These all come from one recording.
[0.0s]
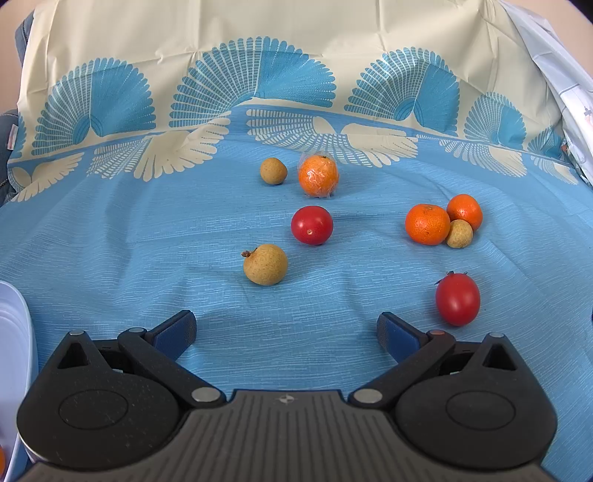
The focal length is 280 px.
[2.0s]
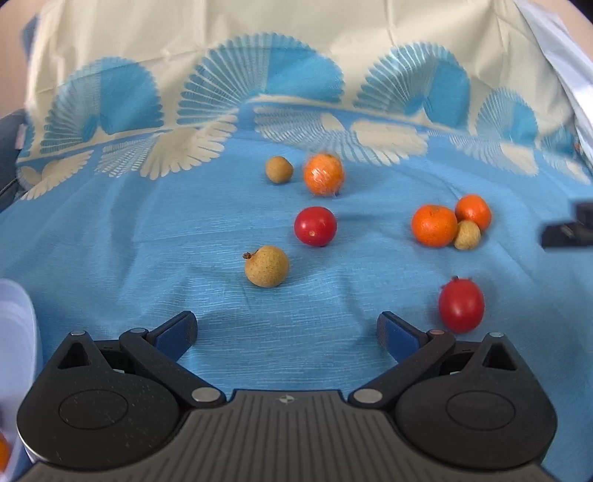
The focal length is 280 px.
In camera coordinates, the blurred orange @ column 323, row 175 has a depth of 23 centimeters.
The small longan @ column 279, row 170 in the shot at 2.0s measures 3 centimeters across.
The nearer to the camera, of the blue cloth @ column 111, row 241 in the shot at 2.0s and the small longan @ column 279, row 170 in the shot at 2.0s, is the blue cloth.
